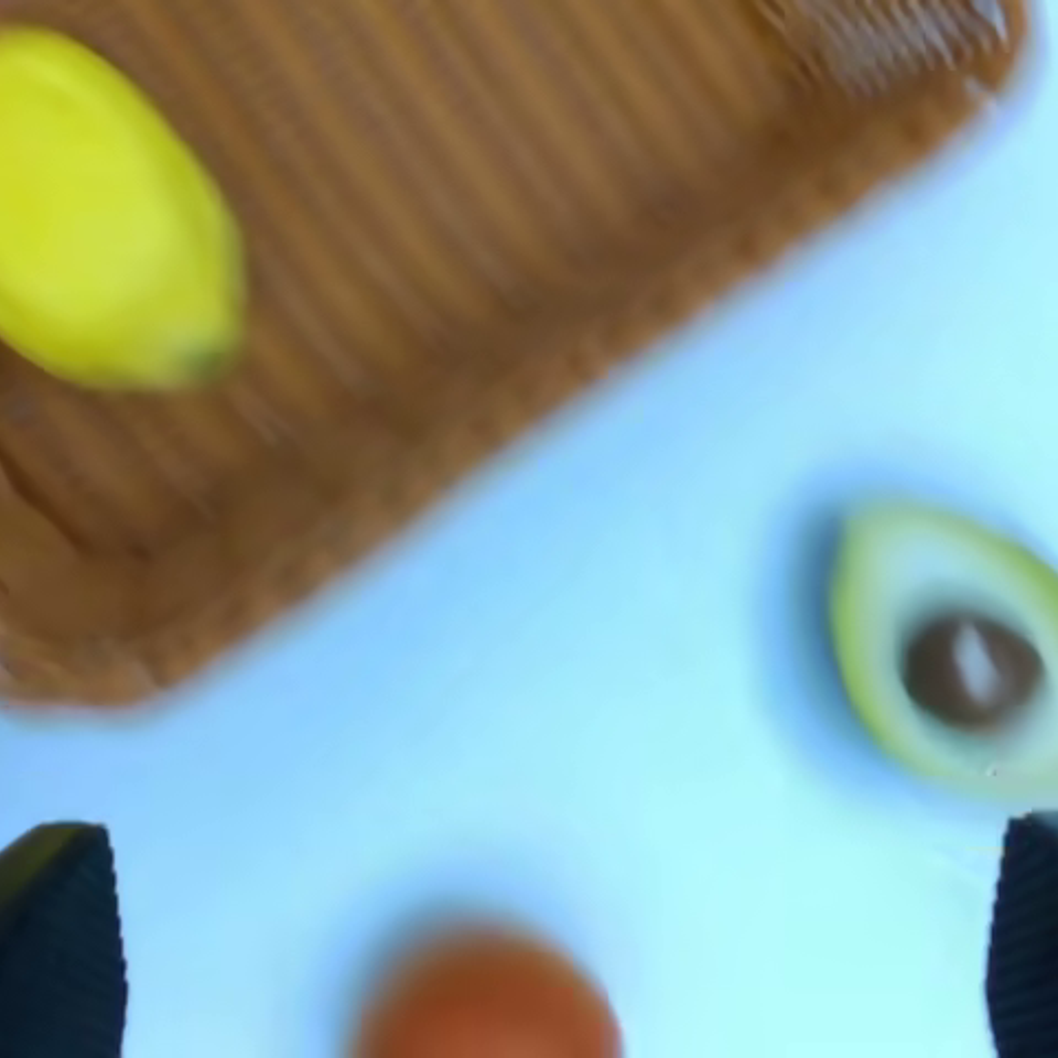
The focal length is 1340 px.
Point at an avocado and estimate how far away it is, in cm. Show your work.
Pixel: (970, 651)
Edges: (948, 787), (991, 530)
Size in the image = sqrt((991 - 948)**2 + (787 - 530)**2) = 261 px
Actual size ~ 6.8 cm
Depth = focal length * actual size / size in the image = 1340 * 6.8 / 261 = 34.9 cm
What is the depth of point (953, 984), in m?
0.342
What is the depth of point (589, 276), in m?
0.353
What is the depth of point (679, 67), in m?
0.368
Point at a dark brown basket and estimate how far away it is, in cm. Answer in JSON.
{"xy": [486, 192], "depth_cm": 35.4}
